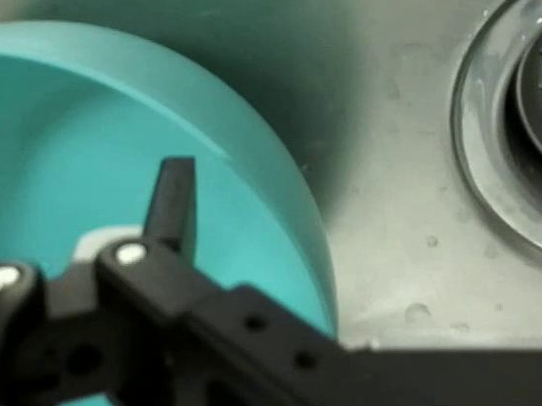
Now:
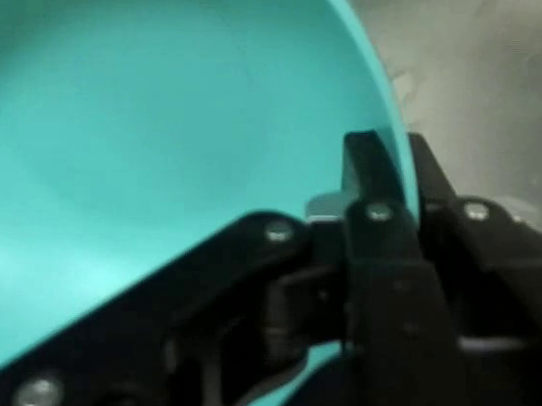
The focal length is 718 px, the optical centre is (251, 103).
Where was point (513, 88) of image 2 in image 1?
out of view
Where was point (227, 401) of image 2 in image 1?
on the gripper
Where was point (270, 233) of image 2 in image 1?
on the gripper
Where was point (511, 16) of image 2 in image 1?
out of view
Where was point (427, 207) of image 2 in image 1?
on the gripper
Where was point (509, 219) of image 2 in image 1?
on the gripper
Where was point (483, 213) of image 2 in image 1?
on the gripper
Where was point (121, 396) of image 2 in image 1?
on the gripper
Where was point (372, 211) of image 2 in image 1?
on the gripper
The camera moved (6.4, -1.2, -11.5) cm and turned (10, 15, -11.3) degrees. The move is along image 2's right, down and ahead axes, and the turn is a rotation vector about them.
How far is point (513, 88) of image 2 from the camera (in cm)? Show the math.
Same point in image 1: out of view, so can't triangulate
Depth by eye ≈ 30.9 cm
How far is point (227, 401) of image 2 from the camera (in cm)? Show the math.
Same point in image 1: it moves with the camera, so can't triangulate
Depth by eye ≈ 11.1 cm
